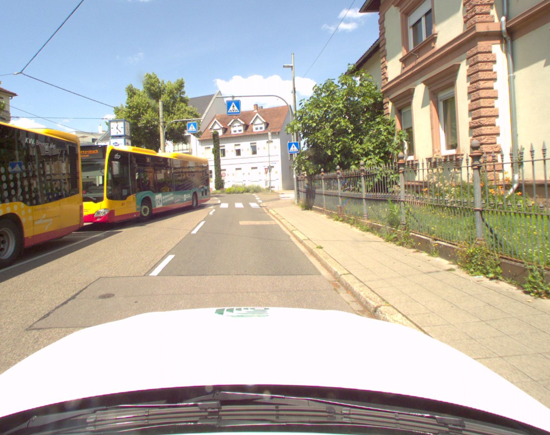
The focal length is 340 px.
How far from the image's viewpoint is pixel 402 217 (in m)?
6.94

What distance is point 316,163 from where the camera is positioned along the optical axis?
14.1 metres

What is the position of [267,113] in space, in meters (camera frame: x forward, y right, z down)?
(52.36, -1.40, -16.42)

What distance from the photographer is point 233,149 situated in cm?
4994

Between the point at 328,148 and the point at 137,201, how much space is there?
7.69 metres

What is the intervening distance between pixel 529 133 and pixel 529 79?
1.30 m

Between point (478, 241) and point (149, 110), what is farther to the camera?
point (149, 110)

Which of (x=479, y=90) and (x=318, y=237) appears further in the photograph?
(x=479, y=90)

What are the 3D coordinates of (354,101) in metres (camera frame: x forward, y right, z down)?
(13.00, 3.00, -4.43)

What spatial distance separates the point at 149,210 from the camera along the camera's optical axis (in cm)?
1349

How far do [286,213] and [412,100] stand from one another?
6381 millimetres

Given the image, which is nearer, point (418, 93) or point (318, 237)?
point (318, 237)

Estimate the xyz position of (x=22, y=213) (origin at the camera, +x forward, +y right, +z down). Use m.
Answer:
(6.47, -5.27, -0.07)

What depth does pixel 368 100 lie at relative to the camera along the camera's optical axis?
528 inches

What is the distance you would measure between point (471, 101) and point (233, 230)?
751 centimetres

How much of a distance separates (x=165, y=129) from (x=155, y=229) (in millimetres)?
16201

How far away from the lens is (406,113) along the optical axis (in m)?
13.3

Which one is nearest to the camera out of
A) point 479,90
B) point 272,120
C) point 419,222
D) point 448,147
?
point 419,222

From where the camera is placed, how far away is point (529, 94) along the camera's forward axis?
8.72m

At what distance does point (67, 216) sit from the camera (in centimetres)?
830

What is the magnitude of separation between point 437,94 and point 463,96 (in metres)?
1.58

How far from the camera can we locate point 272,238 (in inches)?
360

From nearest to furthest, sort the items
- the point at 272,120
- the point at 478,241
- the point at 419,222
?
1. the point at 478,241
2. the point at 419,222
3. the point at 272,120
